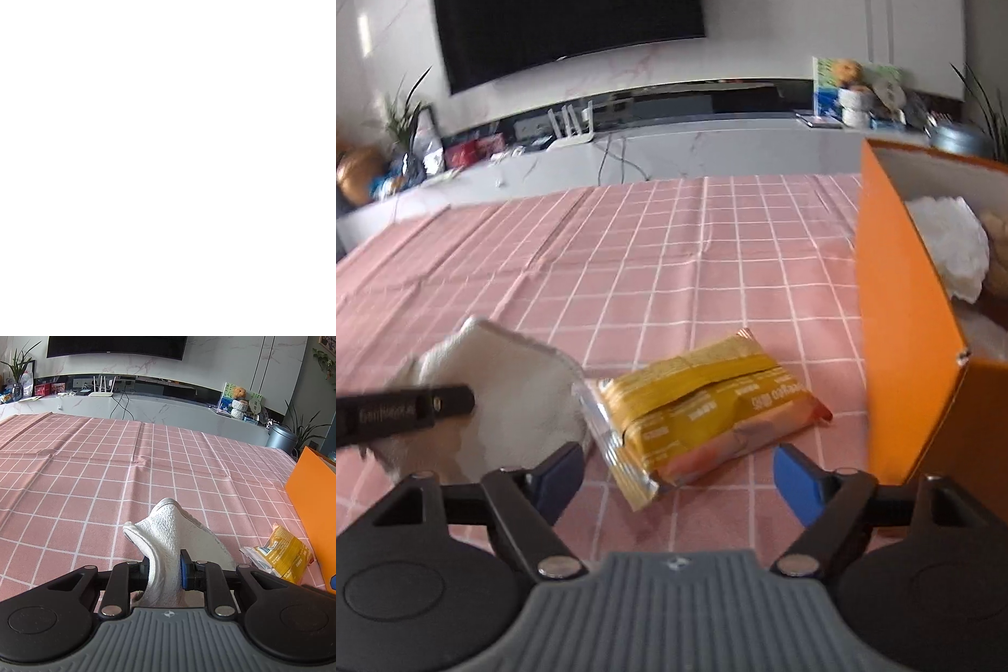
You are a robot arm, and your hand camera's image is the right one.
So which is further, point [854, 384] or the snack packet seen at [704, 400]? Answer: Point [854, 384]
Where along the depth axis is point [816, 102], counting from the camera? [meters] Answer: About 1.457 m
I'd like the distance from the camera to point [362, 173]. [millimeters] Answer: About 1662 mm
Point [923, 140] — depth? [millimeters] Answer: About 1250 mm
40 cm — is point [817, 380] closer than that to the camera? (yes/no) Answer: Yes
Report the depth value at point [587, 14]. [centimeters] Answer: About 124.5 cm
